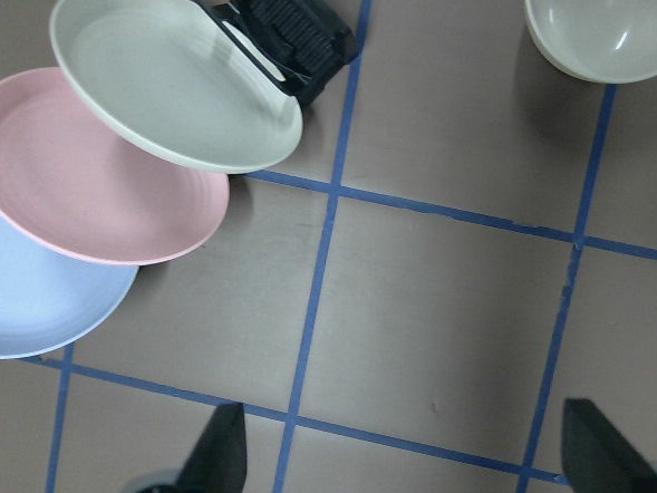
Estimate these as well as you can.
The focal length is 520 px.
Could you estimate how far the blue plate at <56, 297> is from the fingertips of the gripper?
The gap from the gripper tips to the blue plate at <56, 297> is around 43.7 cm.
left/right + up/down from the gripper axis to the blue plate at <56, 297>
The sideways and vertical offset from the gripper's axis to the blue plate at <56, 297> is 29.8 cm to the left and 4.4 cm down.
